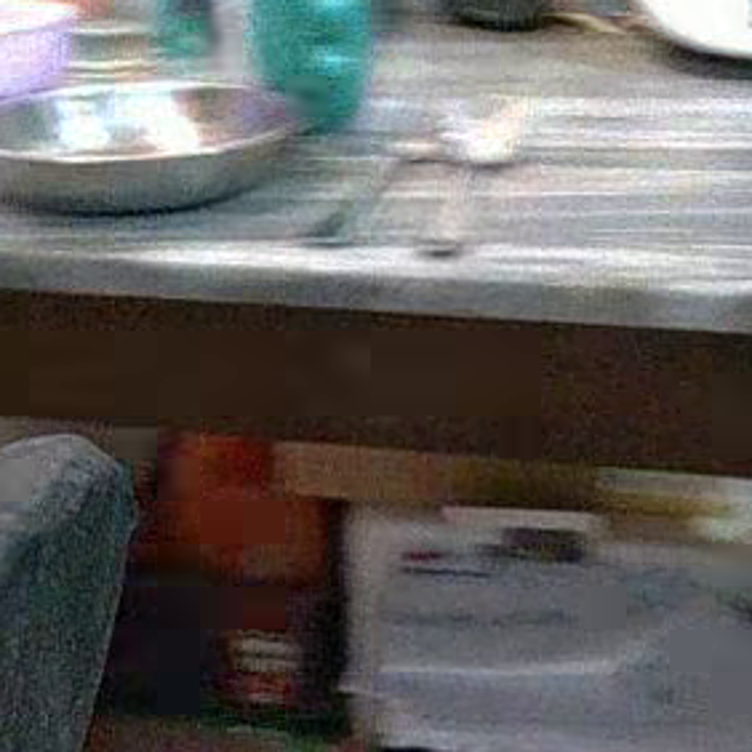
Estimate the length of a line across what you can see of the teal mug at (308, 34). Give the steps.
Real size ≈ 6.2 cm
Opposite edges: (249, 34), (372, 34)
Size in pixels = 372 - 249 = 123 px
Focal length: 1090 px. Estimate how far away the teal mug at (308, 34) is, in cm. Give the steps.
Depth = focal length × real size / size in pixels = 1090 × 6.2 / 123 = 54.9 cm
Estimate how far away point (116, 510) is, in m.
0.10
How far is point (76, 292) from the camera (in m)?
0.43
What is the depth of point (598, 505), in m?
0.99
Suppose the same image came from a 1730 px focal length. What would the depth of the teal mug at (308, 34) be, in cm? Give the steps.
Depth = focal length × real size / size in pixels = 1730 × 6.2 / 123 = 87.2 cm
